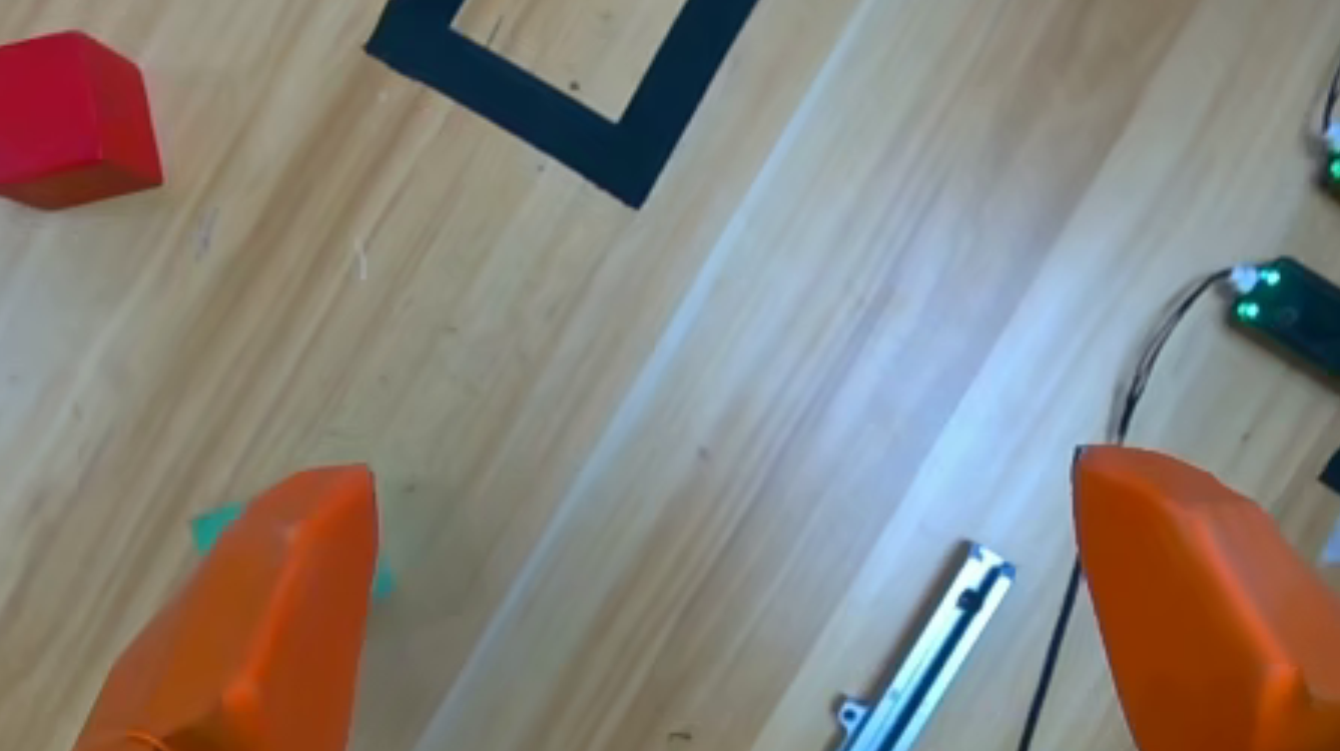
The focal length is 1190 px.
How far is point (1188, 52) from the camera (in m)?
0.370
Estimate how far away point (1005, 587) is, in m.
0.360
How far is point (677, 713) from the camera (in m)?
0.377
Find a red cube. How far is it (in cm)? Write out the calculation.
Position in the image: (58, 124)
Opposite edges: (39, 40), (73, 205)
Size in the image = sqrt((73 - 39)**2 + (205 - 40)**2) = 168 px
Physical size ~ 5.1 cm
Distance from the camera = focal length * physical size / size in the image = 1190 * 5.1 / 168 = 36.1 cm
